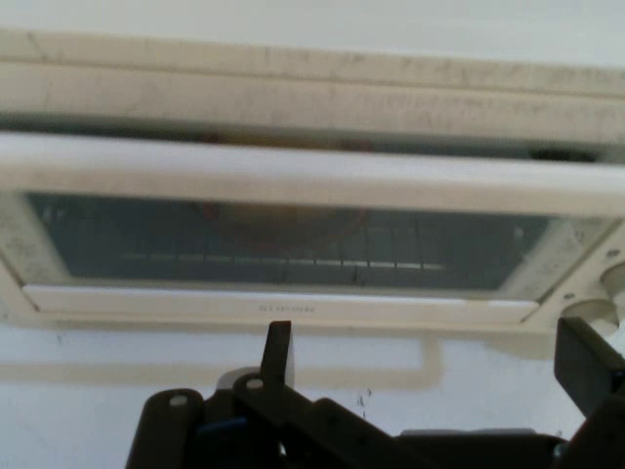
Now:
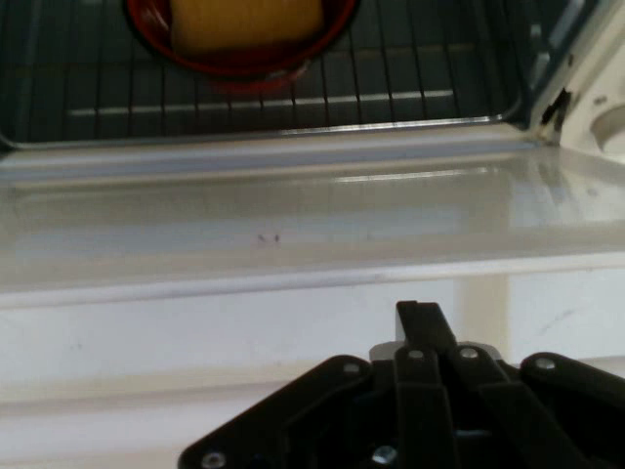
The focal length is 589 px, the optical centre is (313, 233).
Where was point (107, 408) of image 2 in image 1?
out of view
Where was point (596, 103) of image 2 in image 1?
[566, 297]
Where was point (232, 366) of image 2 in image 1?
out of view
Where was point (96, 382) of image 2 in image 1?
out of view
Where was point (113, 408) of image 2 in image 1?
out of view
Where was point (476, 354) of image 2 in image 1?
on the gripper
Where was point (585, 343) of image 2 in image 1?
out of view
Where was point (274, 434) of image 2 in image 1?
on the gripper
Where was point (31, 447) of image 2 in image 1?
out of view
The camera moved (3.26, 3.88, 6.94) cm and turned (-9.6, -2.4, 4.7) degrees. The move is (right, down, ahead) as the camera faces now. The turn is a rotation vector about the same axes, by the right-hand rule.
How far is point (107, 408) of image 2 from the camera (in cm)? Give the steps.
In image 1: out of view, so can't triangulate
Depth: about 39.7 cm
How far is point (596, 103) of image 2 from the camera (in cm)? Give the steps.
In image 1: (566, 297)
Lens distortion: small
With the camera's turn undone = (566, 297) rotated by (9.6, 2.4, -4.7) degrees = (596, 176)
Disparity in y = 176 - 103 = 73 px
Pixels from centre = 176 - 233 = -57 px
Depth = (focal length * move down - pixels from centre * move ahead) / disparity = (589 * 3.88 - (-57) * 6.94) / 73 = (2285.32 - (-395.58)) / 73 = 2680.9 / 73 = 36.7 cm
